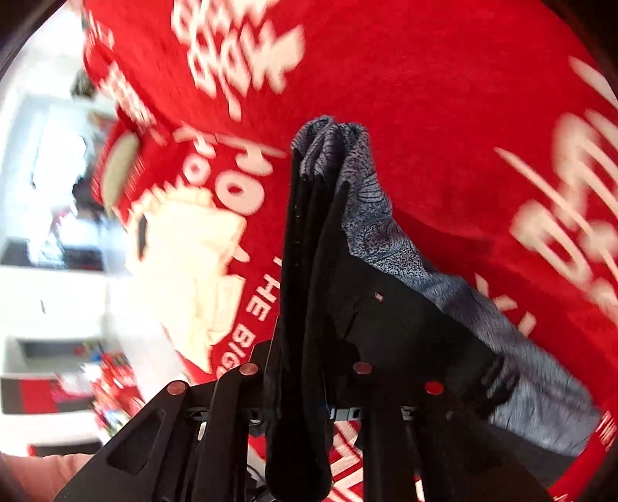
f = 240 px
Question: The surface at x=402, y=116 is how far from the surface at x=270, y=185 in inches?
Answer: Approximately 10.5 inches

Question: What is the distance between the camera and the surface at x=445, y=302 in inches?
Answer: Approximately 7.9 inches

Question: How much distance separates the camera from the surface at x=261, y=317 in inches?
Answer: Approximately 13.1 inches

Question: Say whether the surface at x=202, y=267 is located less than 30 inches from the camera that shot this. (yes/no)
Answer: Yes

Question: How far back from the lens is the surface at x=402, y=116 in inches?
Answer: Approximately 5.1 inches

